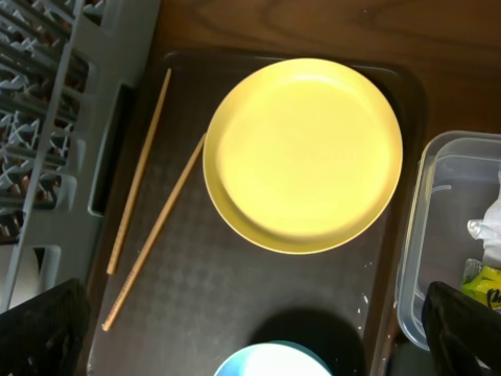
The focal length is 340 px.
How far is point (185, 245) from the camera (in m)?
0.357
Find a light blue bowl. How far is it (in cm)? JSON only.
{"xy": [279, 358], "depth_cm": 30.2}
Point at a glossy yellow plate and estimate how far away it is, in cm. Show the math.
Pixel: (304, 149)
Endpoints: (204, 156), (401, 156)
Span in the image = 401 − 204 = 197 px
Physical span ≈ 18.9 cm
Depth = focal length × physical span ÷ span in the image = 340 × 18.9 ÷ 197 = 32.6 cm
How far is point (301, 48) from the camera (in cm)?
35.2
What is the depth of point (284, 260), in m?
0.326
